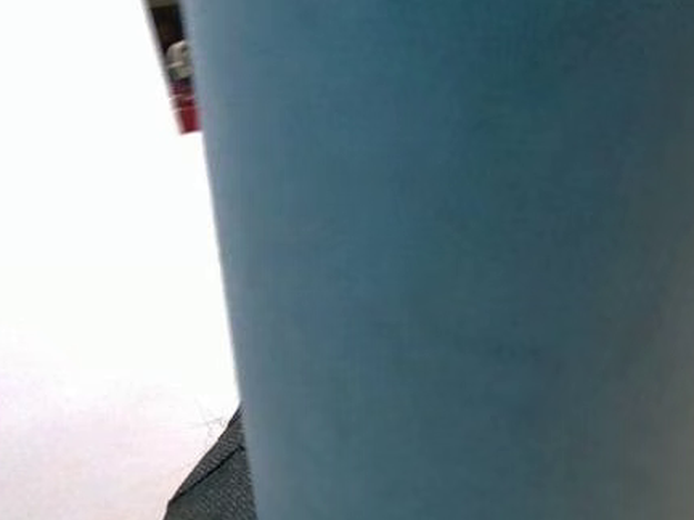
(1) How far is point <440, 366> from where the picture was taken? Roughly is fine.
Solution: Somewhere near 2 inches.
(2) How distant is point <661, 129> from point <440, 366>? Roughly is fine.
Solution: My estimate is 1 inch.
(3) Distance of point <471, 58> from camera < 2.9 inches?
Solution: yes
